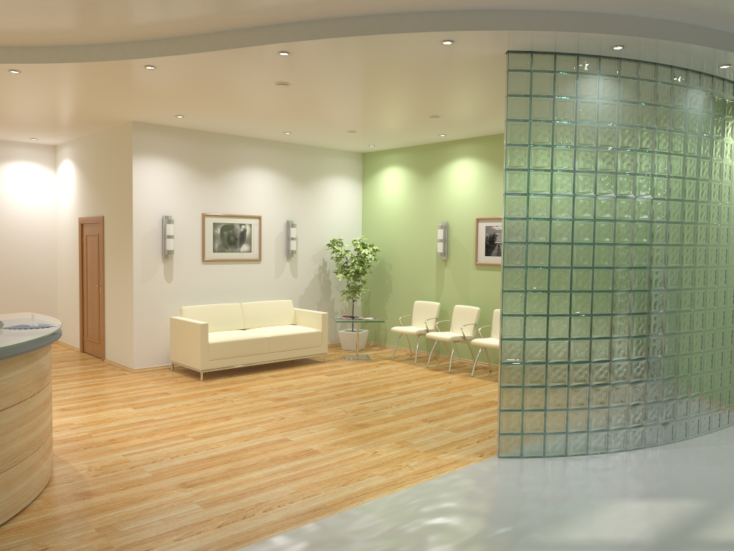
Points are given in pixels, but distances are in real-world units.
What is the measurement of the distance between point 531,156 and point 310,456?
10.1ft

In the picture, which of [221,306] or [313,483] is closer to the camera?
[313,483]

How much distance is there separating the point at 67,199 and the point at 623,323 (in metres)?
8.76

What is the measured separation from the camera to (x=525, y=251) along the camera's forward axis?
5.24m

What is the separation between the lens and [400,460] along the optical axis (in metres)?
5.25

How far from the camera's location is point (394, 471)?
16.3 feet

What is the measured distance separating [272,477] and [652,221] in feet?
12.6

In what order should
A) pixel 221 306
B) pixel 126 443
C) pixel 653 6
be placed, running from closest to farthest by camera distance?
pixel 653 6, pixel 126 443, pixel 221 306

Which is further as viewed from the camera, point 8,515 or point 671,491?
point 671,491

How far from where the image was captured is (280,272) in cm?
1010

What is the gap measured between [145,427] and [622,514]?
13.9ft

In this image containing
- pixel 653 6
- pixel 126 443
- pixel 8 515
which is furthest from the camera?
pixel 126 443

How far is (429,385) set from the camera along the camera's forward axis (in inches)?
315

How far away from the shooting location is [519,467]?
511 centimetres

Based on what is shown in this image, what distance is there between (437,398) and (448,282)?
281 centimetres

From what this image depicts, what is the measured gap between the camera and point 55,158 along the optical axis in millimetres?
10742

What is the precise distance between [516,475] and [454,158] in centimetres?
576

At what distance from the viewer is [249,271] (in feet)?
31.9

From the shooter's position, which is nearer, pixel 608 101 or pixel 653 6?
pixel 653 6

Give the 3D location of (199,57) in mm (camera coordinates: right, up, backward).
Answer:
(-1433, 1863, -5444)

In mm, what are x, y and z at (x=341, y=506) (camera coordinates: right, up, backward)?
(-173, -1566, -4320)

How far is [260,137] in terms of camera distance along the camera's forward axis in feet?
31.5

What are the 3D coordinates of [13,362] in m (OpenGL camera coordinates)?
(-2.24, -0.55, -4.03)
